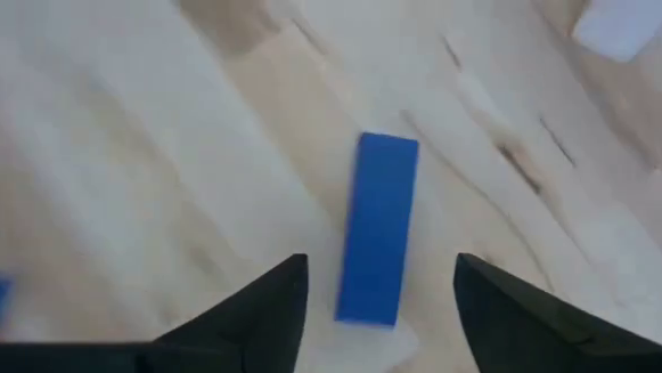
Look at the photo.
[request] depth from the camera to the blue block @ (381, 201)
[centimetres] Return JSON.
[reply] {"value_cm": 14.9}
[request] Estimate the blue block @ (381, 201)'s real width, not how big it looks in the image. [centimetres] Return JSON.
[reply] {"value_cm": 2.3}
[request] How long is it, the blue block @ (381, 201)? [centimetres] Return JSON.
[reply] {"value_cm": 7.7}
